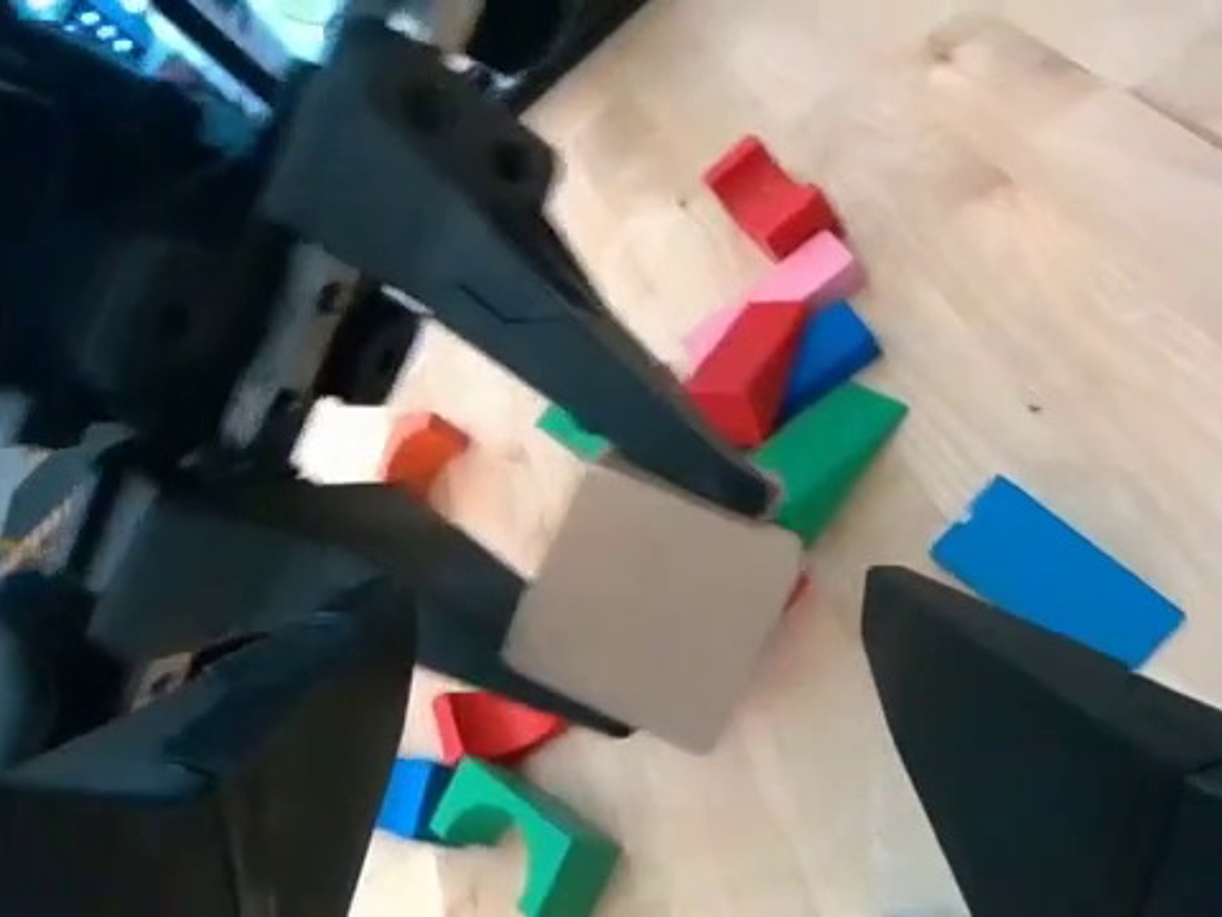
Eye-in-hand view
1. If the lens is focused on the plain wooden arch block at [650, 612], should I tell the photographer to turn the focus farther or nearer to sharpen the blue block at [1034, 569]?
farther
2. Sweeping a vertical line from the image's left edge toward its right, would it reach the blue block at [1034, 569] before the plain wooden arch block at [650, 612]?
no
3. Someone ordered these by distance from the lens, farthest first: the blue block at [1034, 569], then the plain wooden arch block at [650, 612]. Is that wrong or correct?
correct
4. Sweeping your gaze from the left side of the picture, which of the blue block at [1034, 569] or the plain wooden arch block at [650, 612] would you notice later?
the blue block
